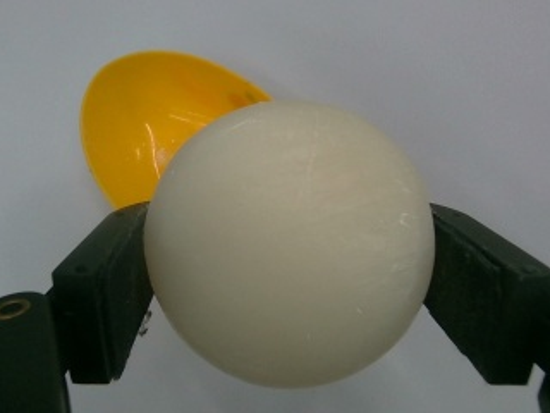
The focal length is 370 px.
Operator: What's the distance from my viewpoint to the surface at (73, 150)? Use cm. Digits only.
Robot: 20.7
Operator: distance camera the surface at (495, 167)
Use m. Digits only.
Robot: 0.199
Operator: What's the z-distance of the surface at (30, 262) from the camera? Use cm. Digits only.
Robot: 19.0
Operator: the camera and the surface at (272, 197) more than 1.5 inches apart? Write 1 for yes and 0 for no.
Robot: 1
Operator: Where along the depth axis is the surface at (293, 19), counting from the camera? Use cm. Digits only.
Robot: 22.7
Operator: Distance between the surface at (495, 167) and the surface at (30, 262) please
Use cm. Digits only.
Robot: 24.9
